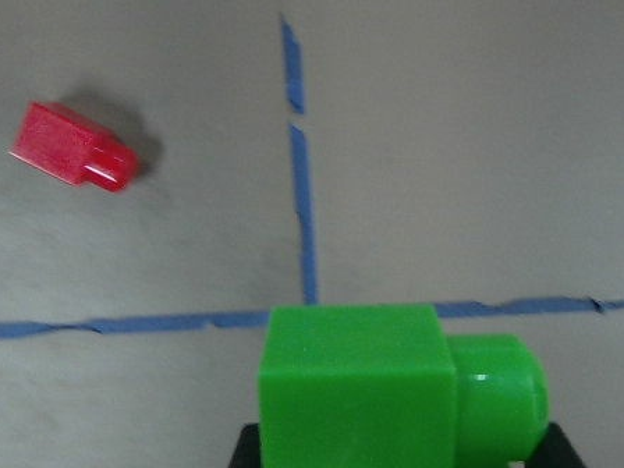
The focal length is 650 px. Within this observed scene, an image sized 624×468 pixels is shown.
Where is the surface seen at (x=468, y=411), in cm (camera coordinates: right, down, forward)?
(3.2, 3.6, 13.0)

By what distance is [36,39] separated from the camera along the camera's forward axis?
36.6 cm

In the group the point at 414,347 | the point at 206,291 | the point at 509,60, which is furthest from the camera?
the point at 206,291

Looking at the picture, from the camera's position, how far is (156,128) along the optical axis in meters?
0.374

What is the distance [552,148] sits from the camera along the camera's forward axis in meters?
0.373

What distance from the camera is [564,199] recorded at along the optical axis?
379 mm

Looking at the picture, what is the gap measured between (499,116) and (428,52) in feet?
0.182

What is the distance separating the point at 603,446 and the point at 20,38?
0.428 m

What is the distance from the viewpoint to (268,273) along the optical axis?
0.390 metres

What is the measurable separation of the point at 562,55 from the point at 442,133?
8.1cm

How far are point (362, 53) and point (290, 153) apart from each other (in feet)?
0.231

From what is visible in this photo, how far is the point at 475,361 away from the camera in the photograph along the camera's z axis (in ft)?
0.437

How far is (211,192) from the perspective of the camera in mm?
381

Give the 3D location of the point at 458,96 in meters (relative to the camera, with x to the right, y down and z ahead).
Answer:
(0.085, -0.079, 0.368)

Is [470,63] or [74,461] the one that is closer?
[470,63]

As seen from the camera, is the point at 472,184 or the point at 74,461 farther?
the point at 74,461

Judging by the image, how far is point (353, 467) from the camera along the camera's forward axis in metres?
0.128

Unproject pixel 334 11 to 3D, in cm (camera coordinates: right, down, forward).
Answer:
(1.3, -12.4, 36.0)

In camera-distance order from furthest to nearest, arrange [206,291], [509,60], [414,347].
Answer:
[206,291] > [509,60] > [414,347]

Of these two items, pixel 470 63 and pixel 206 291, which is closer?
pixel 470 63

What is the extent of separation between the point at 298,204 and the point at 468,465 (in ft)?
0.842

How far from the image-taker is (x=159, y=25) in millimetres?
363
